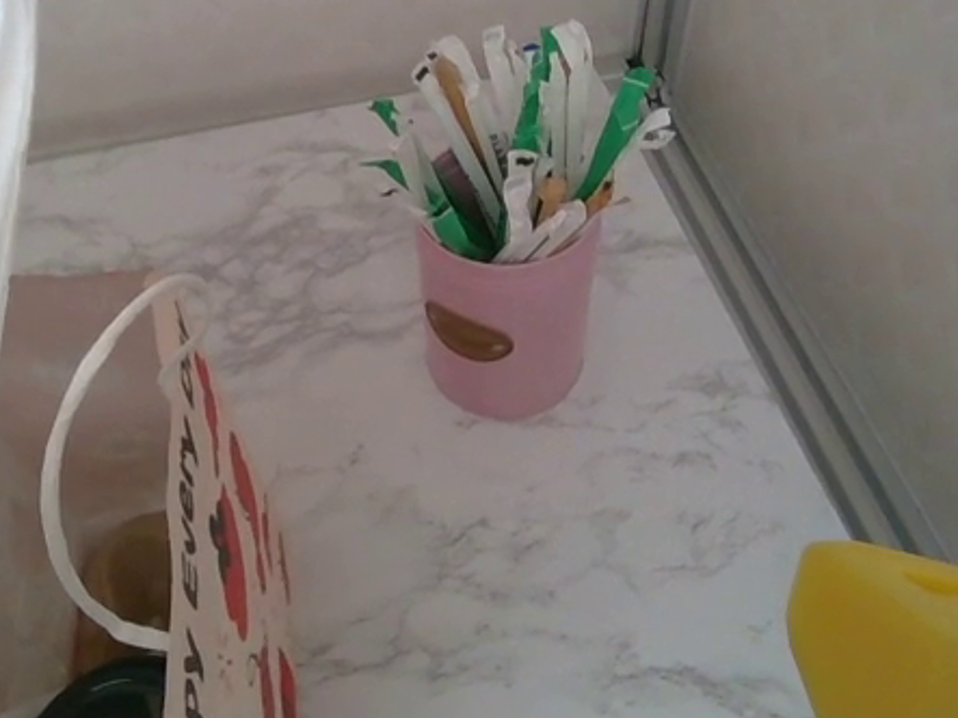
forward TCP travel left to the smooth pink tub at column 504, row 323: 34.5 cm
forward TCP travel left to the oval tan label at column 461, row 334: 36.2 cm
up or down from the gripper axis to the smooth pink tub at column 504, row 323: down
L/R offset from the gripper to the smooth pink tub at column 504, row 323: right 7.2 cm
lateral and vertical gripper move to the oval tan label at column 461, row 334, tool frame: right 5.0 cm, down 17.7 cm
